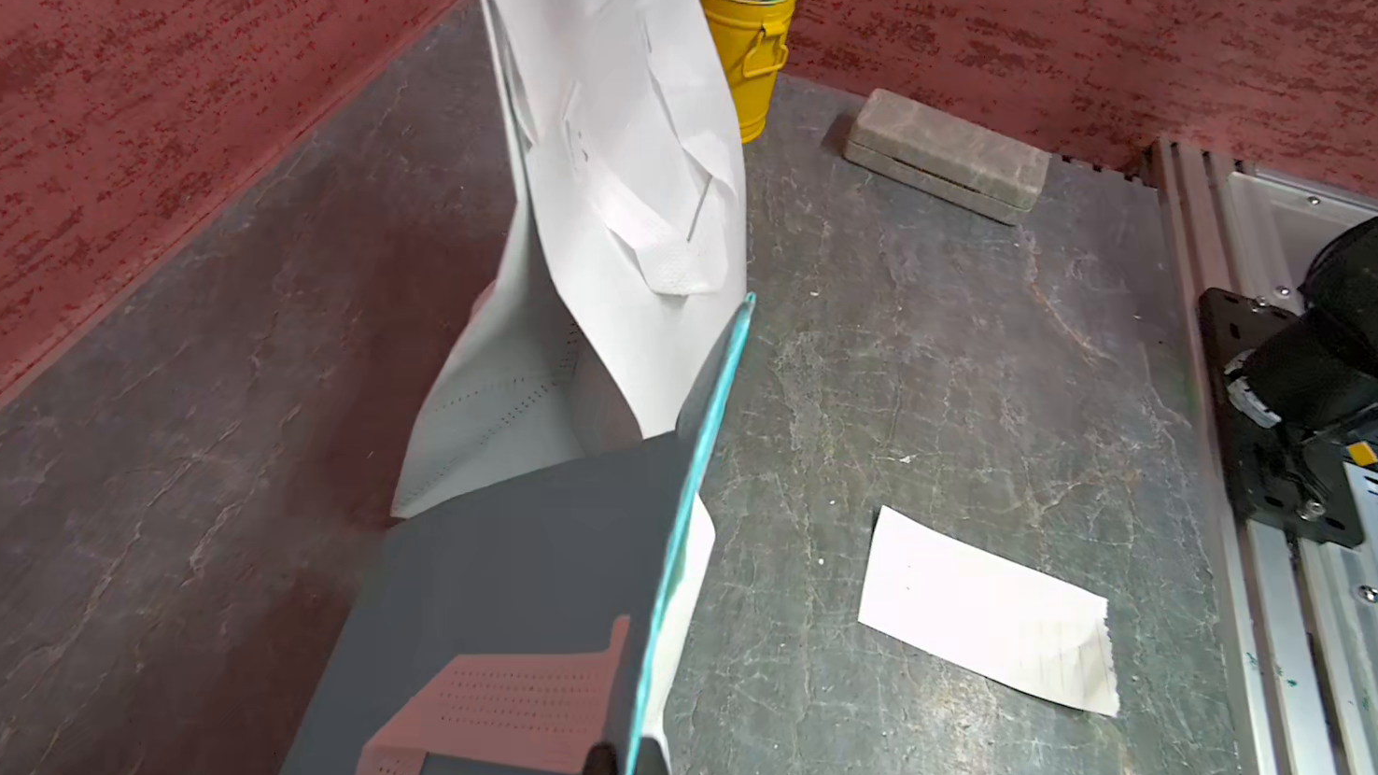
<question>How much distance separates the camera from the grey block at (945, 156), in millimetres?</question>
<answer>It's roughly 533 millimetres from the lens.</answer>
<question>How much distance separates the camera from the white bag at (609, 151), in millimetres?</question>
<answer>It's roughly 251 millimetres from the lens.</answer>
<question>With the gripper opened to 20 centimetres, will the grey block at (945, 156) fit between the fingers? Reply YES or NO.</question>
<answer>YES</answer>
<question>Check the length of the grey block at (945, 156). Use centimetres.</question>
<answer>That's around 16.3 centimetres.</answer>
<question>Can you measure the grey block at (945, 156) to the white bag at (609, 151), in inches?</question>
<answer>Best guess: 16.2 inches.</answer>
